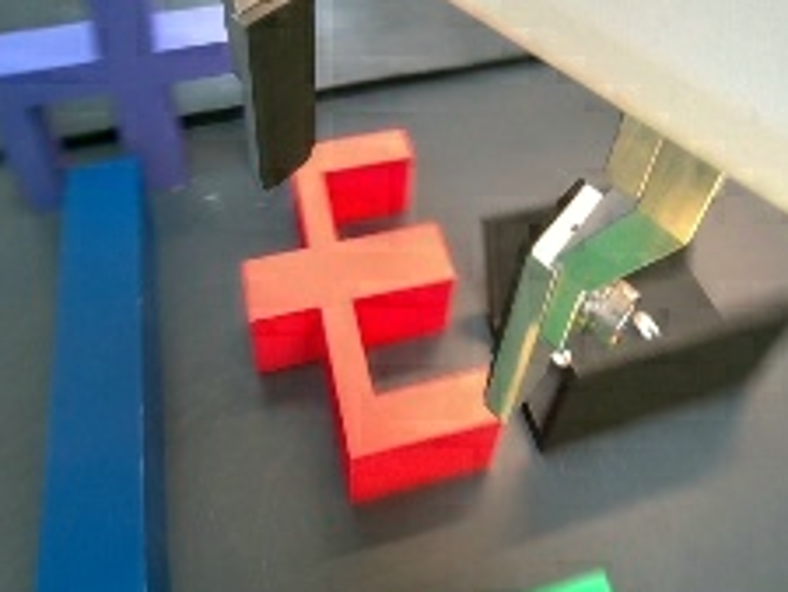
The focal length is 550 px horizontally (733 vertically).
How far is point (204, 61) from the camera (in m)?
0.296
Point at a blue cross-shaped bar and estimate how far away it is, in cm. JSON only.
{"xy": [131, 54], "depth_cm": 28.4}
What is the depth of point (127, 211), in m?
0.273
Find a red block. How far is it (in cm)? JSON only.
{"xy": [330, 299], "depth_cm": 25.7}
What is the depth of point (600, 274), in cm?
10.7
